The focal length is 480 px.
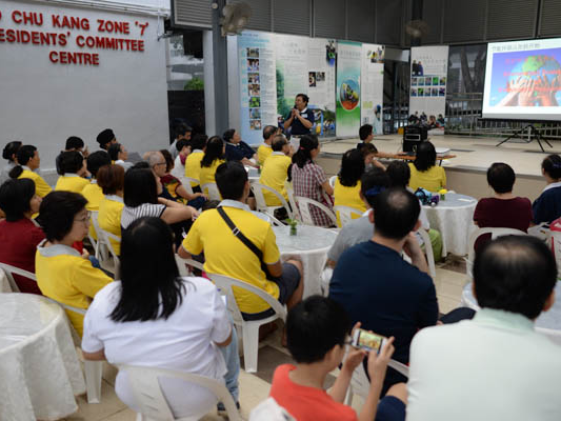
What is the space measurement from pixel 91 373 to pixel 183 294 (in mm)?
1174

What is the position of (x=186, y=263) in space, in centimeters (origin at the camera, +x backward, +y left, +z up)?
(-330, 65, -37)

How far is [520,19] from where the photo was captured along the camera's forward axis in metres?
11.7

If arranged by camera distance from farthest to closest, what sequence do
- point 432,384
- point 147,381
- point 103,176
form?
point 103,176
point 147,381
point 432,384

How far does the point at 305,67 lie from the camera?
34.7 feet

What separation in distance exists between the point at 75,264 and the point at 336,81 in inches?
388

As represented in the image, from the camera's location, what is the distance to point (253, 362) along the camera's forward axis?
2.93m

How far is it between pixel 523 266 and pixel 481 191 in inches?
250

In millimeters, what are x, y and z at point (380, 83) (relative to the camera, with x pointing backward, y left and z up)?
(-12487, -2619, 3323)

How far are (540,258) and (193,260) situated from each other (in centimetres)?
238

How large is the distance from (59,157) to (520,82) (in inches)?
357

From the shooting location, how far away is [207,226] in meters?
2.72

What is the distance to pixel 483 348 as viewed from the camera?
1145mm

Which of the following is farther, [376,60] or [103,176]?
[376,60]

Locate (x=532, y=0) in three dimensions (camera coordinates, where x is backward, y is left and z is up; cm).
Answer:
(-1145, -604, 504)

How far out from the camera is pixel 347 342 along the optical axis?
5.00ft

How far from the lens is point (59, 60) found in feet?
27.0

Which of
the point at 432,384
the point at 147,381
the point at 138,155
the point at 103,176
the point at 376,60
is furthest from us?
the point at 376,60

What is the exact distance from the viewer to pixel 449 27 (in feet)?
42.6

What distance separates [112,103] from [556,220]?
771 centimetres

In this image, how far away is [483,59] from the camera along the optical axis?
41.7 feet

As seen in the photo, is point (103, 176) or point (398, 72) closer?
point (103, 176)

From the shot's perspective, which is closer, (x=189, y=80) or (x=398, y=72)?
(x=189, y=80)
